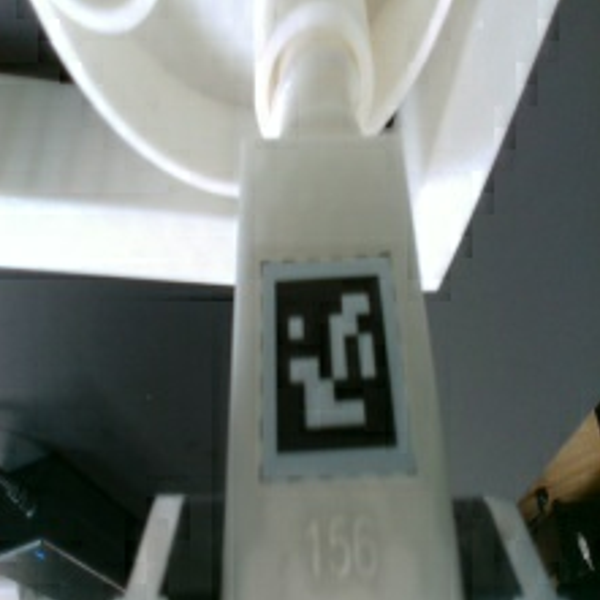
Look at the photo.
Tell me how far it is between point (549, 313) and point (511, 452).
Options: 10.5 cm | 4.9 cm
10.5 cm
between point (9, 88) and point (528, 213) which is further from camera
Options: point (528, 213) | point (9, 88)
point (528, 213)
What's the depth of point (549, 313) in this frame?
Options: 22.9 cm | 14.5 cm
22.9 cm
